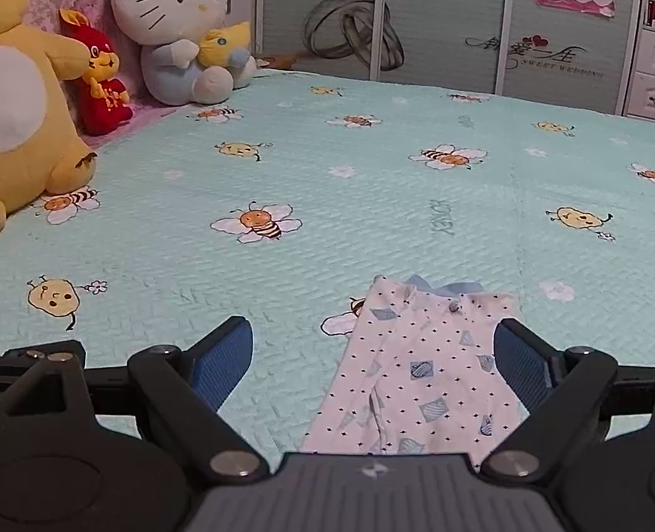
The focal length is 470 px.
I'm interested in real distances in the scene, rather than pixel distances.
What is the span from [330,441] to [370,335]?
0.161 meters

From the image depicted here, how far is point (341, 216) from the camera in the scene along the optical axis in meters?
0.809

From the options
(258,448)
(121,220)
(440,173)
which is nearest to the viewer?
(258,448)

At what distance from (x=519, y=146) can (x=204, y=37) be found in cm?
98.0

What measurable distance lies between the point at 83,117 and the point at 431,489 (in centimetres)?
135.2

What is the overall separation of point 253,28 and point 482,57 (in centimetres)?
130.2

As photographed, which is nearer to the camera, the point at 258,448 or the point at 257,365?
the point at 258,448

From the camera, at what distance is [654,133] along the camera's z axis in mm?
1243

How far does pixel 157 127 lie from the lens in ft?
3.911

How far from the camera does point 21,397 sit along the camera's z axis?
0.074 metres

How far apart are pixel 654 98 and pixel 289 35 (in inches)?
81.56

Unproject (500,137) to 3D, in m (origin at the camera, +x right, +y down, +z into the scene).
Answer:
(0.450, -0.331, 1.149)

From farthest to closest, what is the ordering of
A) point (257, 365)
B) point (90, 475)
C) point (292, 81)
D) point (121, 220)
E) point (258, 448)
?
point (292, 81) → point (121, 220) → point (257, 365) → point (258, 448) → point (90, 475)

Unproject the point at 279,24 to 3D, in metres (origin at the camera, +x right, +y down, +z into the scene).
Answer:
(-0.297, -1.352, 2.437)

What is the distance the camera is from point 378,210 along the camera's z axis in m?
0.827

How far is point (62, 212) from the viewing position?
2.616 feet

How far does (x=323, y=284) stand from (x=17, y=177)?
61.3 centimetres

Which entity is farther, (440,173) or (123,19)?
(123,19)

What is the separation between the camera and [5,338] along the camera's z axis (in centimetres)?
52.3

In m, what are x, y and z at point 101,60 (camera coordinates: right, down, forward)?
(-0.618, -0.522, 1.079)

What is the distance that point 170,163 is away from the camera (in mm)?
988

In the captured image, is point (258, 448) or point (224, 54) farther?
point (224, 54)

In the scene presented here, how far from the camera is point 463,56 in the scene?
2.256m
